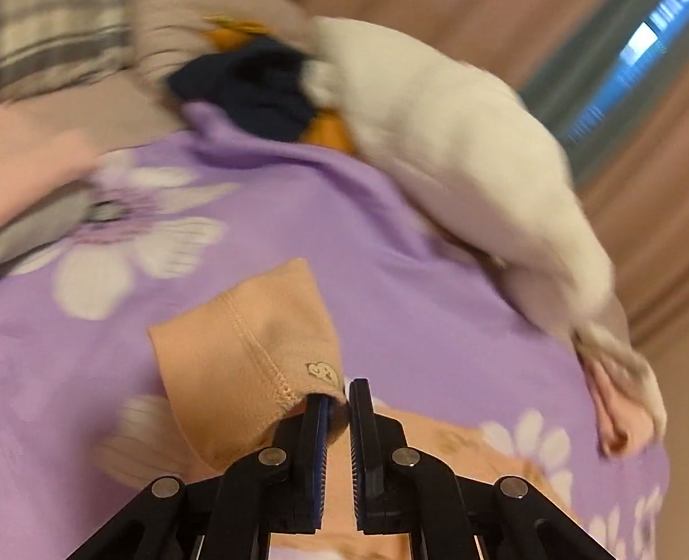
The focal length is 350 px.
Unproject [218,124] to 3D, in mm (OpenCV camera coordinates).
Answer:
(-155, -195, 386)

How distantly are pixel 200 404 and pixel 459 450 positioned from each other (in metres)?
0.319

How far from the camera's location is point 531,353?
1.539ft

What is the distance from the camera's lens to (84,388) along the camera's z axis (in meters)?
0.185

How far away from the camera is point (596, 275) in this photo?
380mm

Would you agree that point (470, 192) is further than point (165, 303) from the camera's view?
Yes

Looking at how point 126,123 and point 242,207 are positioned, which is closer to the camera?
point 242,207

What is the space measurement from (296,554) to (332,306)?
9.38 inches

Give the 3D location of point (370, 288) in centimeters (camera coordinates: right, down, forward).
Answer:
(3.0, 1.0, 40.7)

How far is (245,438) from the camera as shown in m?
0.102

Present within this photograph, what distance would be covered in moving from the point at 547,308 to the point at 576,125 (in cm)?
86.0

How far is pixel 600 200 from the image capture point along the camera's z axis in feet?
3.228

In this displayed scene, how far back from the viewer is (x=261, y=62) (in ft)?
1.291

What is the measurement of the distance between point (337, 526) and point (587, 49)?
129.8 cm

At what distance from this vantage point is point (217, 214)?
317 millimetres

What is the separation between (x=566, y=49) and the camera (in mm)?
755

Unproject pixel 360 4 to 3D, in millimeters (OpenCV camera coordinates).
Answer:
(56, -940, 920)

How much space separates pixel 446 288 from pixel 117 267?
0.379 metres

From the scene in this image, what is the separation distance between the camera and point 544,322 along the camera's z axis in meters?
0.458

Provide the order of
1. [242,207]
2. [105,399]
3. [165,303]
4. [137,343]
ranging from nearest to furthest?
[105,399] → [137,343] → [165,303] → [242,207]

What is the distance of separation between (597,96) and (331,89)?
960 mm

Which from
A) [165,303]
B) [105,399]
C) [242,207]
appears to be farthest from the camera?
[242,207]

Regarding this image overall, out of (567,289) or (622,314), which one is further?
(622,314)
